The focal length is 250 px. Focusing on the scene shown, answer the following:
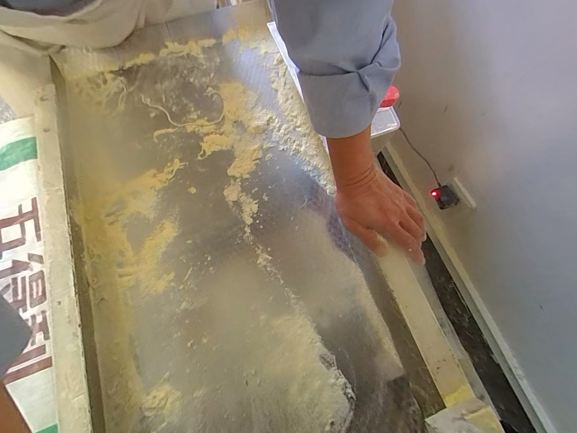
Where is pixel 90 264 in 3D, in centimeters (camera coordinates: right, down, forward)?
(-29.6, 7.1, 38.3)

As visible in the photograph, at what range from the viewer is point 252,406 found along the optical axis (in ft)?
1.085

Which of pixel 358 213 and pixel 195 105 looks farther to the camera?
pixel 195 105

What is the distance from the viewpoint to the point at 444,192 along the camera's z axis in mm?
618

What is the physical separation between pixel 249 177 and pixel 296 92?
184 mm

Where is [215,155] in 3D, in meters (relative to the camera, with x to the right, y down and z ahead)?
(-0.125, -0.105, 0.440)

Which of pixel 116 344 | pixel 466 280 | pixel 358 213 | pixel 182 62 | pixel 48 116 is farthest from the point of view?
pixel 466 280

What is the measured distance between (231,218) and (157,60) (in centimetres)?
35.8

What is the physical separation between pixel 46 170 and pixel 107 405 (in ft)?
1.097

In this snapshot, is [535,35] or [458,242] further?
[458,242]

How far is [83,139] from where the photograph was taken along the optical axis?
45.0 cm

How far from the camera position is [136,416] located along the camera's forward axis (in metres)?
0.323

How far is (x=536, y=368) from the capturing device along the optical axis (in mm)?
570

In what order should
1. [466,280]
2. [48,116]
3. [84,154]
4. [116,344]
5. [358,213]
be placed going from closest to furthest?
[358,213], [116,344], [48,116], [84,154], [466,280]

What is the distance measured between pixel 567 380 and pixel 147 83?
3.328 ft

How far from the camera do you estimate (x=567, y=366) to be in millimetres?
511

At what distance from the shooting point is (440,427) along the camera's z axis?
24.7cm

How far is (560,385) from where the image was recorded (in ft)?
1.732

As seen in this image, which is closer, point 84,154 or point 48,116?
point 48,116

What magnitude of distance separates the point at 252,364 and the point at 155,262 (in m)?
0.205

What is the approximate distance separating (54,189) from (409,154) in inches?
29.83

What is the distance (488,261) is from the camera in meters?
0.631

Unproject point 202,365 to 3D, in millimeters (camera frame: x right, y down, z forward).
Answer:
(-116, 201, 345)
